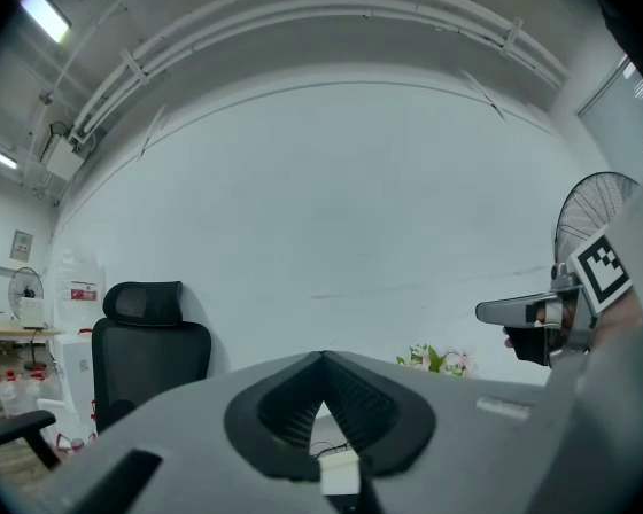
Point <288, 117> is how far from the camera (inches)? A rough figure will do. About 27 inches
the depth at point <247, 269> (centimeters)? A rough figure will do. About 52 centimeters
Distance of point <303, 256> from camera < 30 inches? Yes
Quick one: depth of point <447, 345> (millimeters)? About 419 millimeters
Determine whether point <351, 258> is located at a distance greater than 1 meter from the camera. No
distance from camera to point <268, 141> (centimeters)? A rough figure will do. About 65 centimeters
